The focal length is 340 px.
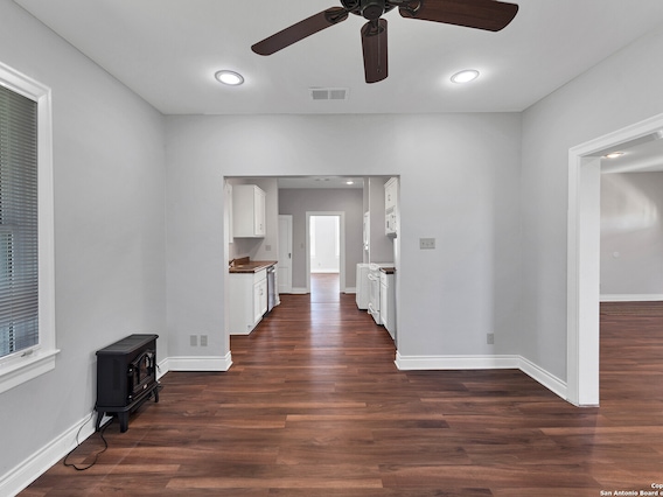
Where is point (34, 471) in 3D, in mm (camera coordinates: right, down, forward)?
(-1694, 1273, 1905)

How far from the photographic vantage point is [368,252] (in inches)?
267

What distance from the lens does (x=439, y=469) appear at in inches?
78.9

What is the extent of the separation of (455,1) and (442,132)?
2283mm

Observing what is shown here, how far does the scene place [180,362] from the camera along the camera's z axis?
3.49m

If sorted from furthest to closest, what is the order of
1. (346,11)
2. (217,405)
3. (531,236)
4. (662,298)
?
1. (662,298)
2. (531,236)
3. (217,405)
4. (346,11)

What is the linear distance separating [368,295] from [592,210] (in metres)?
3.99

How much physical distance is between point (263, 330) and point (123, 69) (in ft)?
12.0

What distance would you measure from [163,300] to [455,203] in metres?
3.13

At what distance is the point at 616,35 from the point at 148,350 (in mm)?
3981

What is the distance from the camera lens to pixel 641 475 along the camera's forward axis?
6.37 feet

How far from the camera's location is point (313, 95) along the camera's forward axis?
9.76 ft

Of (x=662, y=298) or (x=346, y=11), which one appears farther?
(x=662, y=298)

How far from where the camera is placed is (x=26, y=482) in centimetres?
185

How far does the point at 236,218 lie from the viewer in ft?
20.2

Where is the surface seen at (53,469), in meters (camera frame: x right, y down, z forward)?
(-1.66, 1.32, 1.99)

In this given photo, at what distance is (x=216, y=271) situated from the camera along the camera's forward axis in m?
3.48

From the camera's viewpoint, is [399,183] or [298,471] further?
[399,183]

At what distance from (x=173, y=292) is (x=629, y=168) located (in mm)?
8136

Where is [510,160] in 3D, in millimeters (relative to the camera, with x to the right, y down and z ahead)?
(1825, -900, 3480)

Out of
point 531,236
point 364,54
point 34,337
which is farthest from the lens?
point 531,236

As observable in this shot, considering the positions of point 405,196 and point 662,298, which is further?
point 662,298

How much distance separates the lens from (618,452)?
2.15 m
